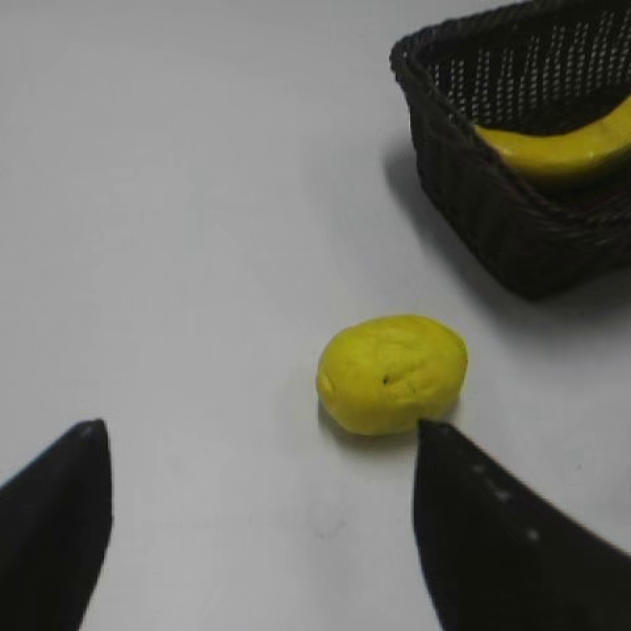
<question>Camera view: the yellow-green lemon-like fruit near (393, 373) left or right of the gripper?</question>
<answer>right</answer>
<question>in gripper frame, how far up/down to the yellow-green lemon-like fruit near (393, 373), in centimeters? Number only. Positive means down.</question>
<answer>7.7</answer>
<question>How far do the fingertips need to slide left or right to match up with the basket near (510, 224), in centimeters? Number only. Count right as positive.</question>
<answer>14.1</answer>
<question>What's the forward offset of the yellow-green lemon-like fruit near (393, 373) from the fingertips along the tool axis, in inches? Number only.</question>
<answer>7.5</answer>
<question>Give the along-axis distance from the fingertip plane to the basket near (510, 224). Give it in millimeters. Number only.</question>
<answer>254</answer>
